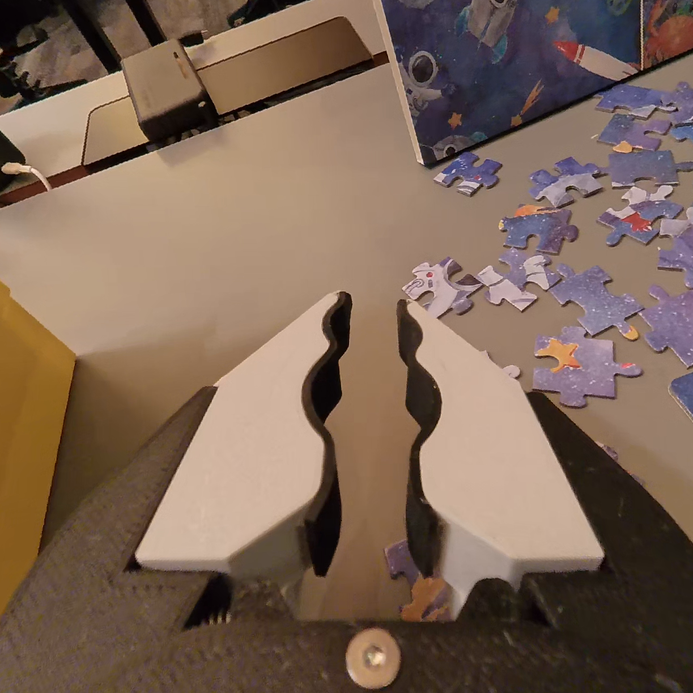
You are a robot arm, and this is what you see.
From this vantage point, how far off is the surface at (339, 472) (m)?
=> 0.190m
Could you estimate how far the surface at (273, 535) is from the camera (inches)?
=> 2.7in
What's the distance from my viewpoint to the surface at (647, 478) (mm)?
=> 156mm
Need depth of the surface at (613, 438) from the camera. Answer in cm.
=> 16.6cm
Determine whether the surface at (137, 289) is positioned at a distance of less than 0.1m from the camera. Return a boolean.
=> false
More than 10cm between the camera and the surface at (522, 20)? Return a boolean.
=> true
